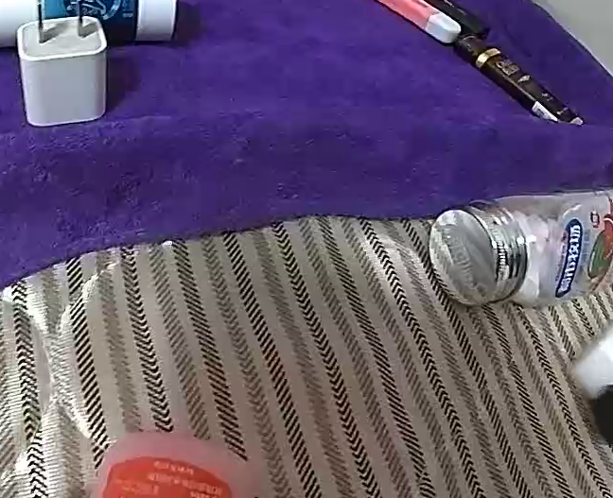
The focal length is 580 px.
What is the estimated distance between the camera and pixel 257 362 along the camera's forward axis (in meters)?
0.149

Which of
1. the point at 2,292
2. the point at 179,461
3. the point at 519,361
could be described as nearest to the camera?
the point at 179,461

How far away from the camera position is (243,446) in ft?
0.438

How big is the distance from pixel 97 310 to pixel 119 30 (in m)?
0.118

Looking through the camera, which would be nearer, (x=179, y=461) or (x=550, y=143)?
(x=179, y=461)

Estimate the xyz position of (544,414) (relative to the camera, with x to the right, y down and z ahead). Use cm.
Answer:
(7.8, 4.7, 16.9)

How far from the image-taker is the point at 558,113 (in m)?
0.271

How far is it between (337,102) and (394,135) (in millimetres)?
62

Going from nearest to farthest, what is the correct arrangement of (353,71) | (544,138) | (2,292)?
(2,292) → (544,138) → (353,71)

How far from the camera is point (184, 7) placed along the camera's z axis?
248 millimetres

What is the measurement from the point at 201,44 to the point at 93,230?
0.115m

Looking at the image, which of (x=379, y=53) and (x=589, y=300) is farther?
(x=379, y=53)

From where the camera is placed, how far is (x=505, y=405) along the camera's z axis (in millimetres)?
166

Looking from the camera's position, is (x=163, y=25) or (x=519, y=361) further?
(x=163, y=25)

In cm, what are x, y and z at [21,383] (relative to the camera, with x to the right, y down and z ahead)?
(-6.9, 3.2, 12.6)

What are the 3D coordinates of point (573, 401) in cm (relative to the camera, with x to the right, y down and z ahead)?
(9.2, 4.5, 17.7)

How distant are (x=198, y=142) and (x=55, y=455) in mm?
85

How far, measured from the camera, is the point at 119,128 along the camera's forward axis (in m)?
0.138

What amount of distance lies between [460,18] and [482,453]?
0.247 meters

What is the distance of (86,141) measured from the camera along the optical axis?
133 mm

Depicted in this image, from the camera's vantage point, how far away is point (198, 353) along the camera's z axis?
5.73 inches

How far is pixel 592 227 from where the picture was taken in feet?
0.604

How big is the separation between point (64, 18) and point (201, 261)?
0.317 feet
